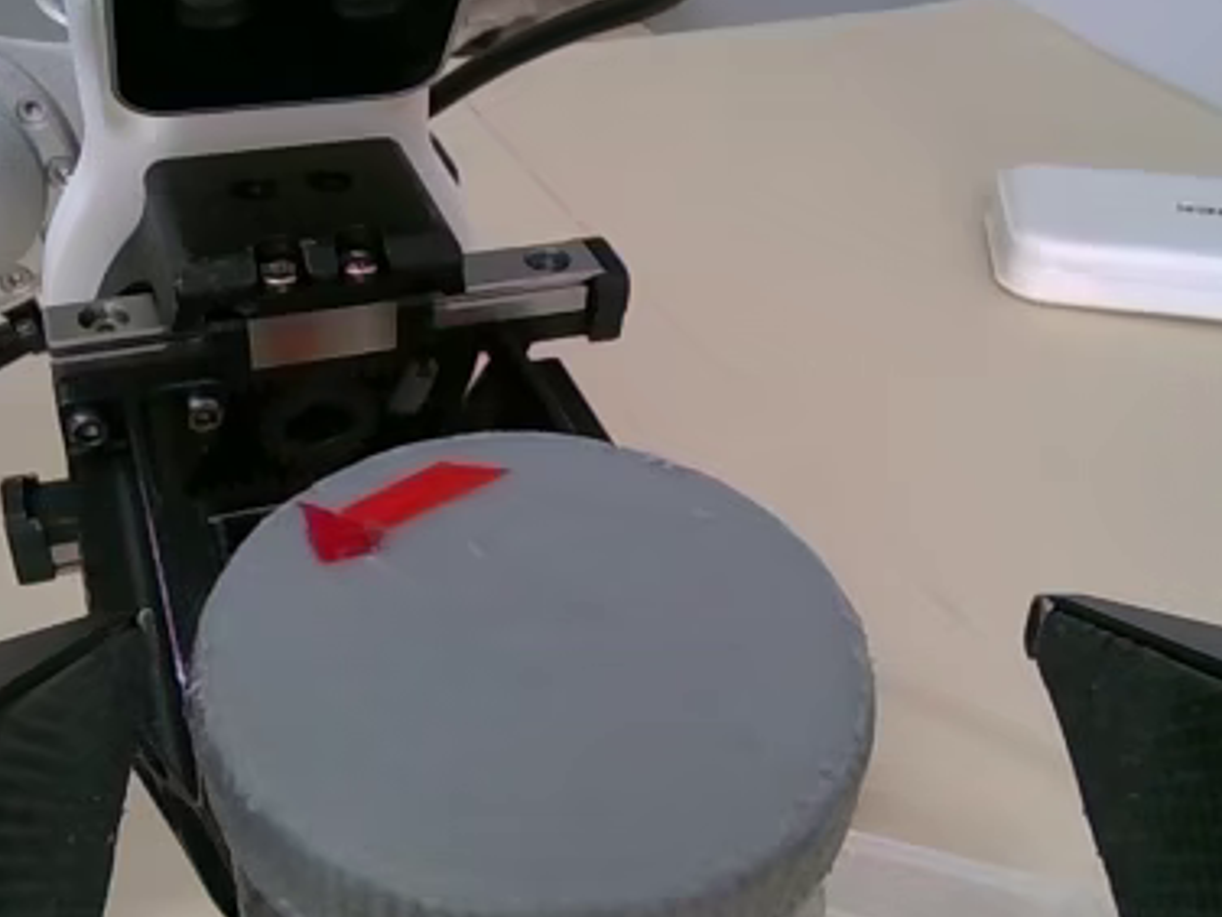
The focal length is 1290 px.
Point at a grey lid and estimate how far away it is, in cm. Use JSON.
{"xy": [537, 752], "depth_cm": 8.2}
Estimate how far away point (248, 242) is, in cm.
15.6
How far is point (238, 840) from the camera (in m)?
0.085
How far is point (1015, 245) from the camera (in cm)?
54.5
